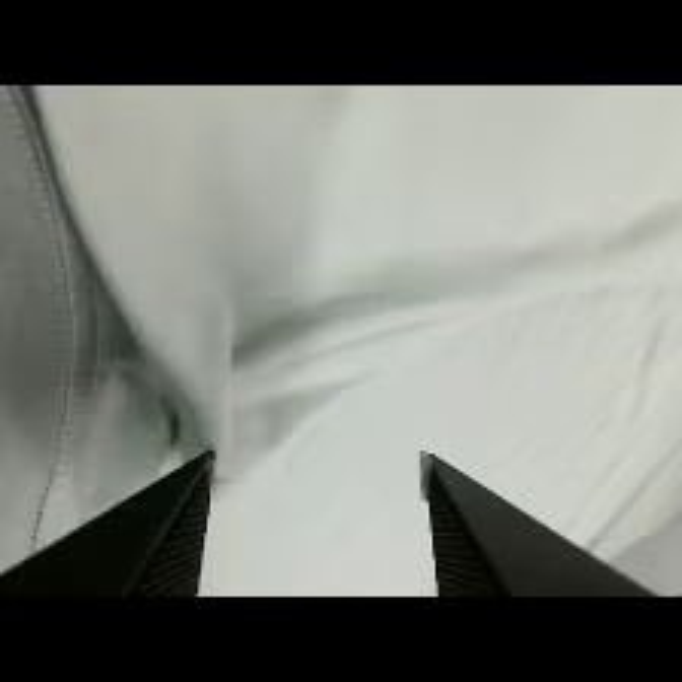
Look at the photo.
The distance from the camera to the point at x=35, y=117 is 16.2 centimeters.
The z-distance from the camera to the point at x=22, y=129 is 16.1 centimeters.
